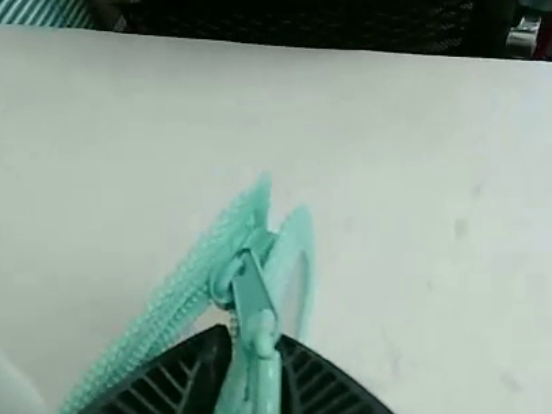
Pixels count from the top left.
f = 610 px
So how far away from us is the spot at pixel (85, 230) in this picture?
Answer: Approximately 39.7 cm.
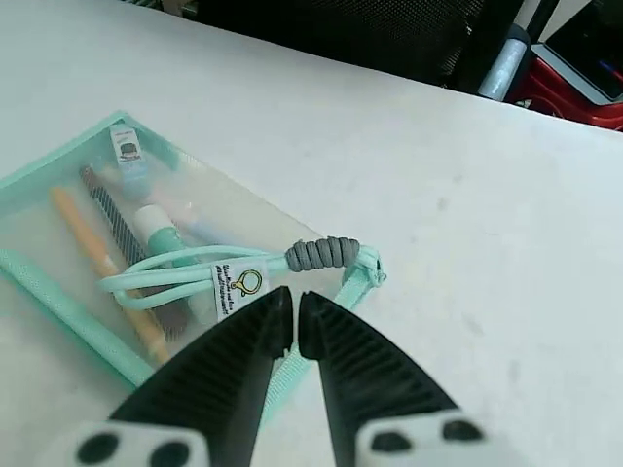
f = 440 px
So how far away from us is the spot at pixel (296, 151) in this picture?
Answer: Approximately 36.1 cm.
